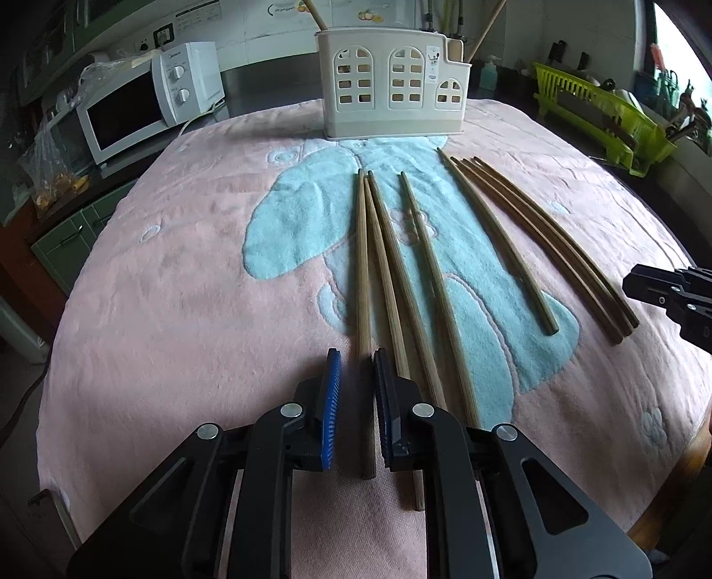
(1) How far into the scene is the towel at column 178, row 290, counting from the camera (centimetres)?
Solution: 15.8 centimeters
(2) depth from camera for the cream holder at column 392, row 88
(in centimetres)
Solution: 25.8 centimeters
(3) Distance of pixel column 266, row 388 relative to the cream holder at column 392, row 88 (centimetres)?
Solution: 32.4 centimeters
(4) Which is further off, pixel column 273, row 431 or pixel column 221, row 221?
Solution: pixel column 221, row 221
(5) What depth does the camera see pixel column 146, row 181 at (centimetres)?
Solution: 29.3 centimeters
(6) Camera distance of pixel column 518, row 195 (centimetres)?
Solution: 21.9 centimeters
(7) Tell me the distance between the camera and pixel column 266, row 388. (in centimetres)
Solution: 12.0 centimeters
